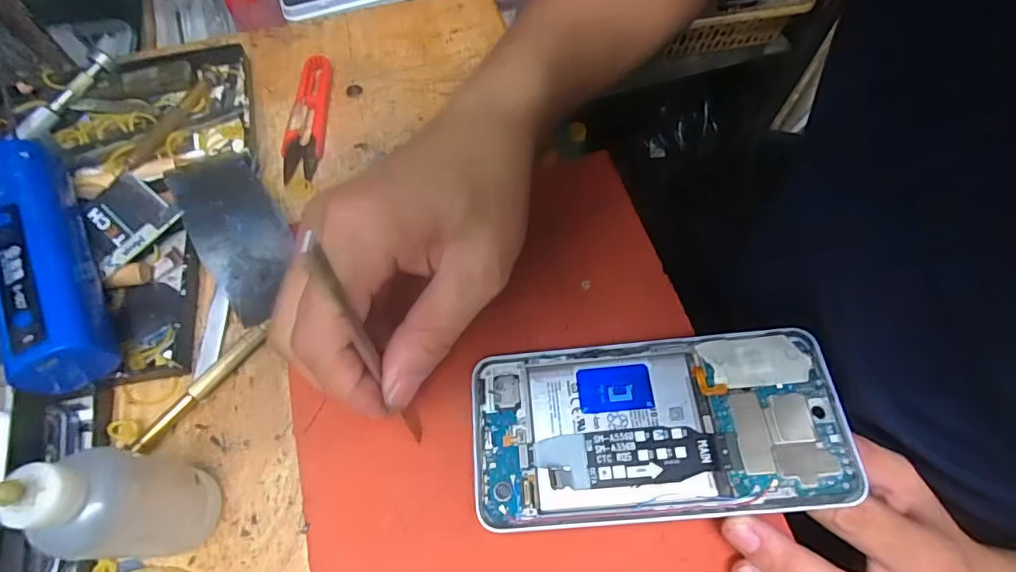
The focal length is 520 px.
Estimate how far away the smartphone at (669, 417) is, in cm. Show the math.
Edges: (472, 450), (846, 417)
Physical size parallel to the image plane ≈ 16.8 cm
Apparent size = sqrt((846 - 472)^2 + (450 - 417)^2) = 375 px
Distance = focal length * physical size / apparent size = 520 * 16.8 / 375 = 23.3 cm
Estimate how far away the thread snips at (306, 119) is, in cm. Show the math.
Edges: (323, 55), (305, 181)
Physical size parallel to the image plane ≈ 8.2 cm
Apparent size = sqrt((323 - 305)^2 + (181 - 55)^2) = 127 px
Distance = focal length * physical size / apparent size = 520 * 8.2 / 127 = 33.6 cm
